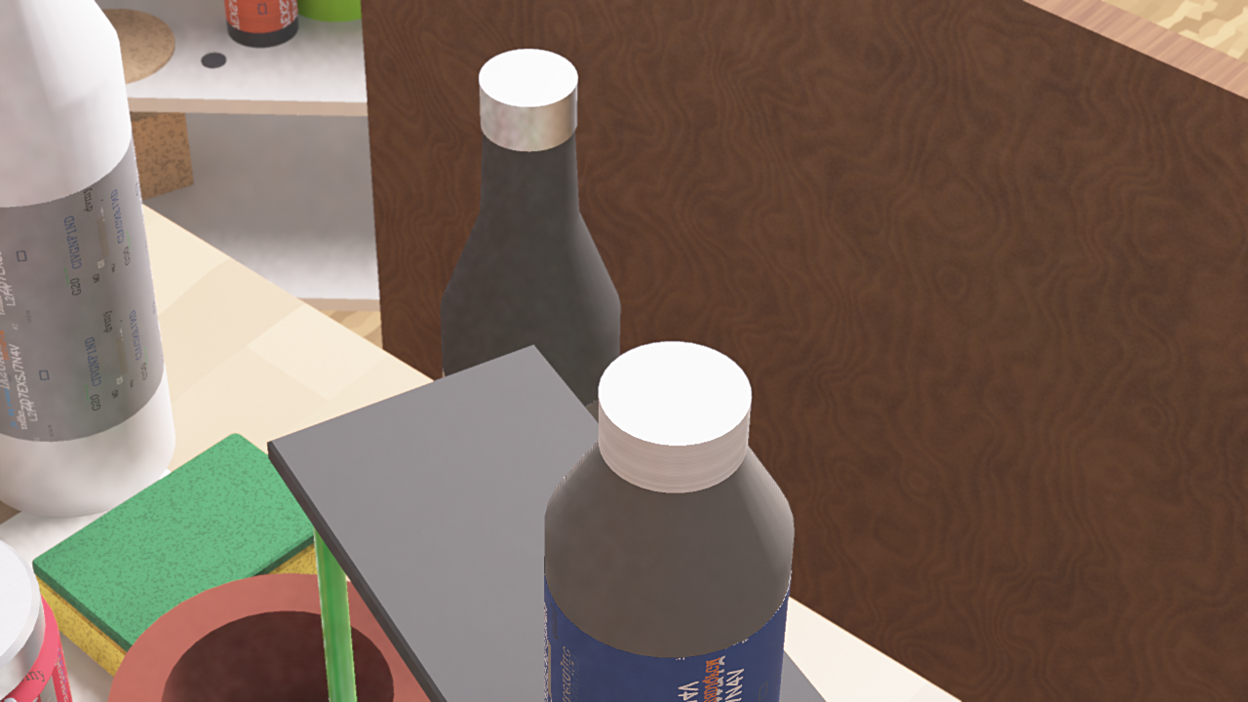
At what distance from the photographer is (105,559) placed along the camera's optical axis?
2.854 ft

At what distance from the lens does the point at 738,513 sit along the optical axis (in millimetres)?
486

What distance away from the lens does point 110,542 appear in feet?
2.87

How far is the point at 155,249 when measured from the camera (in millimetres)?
1048

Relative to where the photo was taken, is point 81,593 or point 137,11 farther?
point 137,11

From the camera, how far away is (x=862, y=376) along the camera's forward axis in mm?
1102

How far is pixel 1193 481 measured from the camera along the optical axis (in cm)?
99.9

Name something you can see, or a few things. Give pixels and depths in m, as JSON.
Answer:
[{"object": "bottle", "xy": [667, 543], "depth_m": 0.482}]

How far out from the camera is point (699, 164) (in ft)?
3.61

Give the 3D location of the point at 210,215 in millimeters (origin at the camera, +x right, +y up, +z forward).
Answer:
(-360, 118, 2123)

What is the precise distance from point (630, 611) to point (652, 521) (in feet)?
0.07

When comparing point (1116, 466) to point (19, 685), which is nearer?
point (19, 685)

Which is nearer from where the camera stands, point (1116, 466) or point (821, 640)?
point (821, 640)

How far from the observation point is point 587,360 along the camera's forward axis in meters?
0.80

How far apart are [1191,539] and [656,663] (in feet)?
1.87

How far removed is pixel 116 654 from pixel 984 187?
39.2cm

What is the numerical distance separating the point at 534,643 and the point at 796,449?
1.898ft

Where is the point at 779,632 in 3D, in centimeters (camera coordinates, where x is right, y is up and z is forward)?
(3.3, -5.9, 51.1)
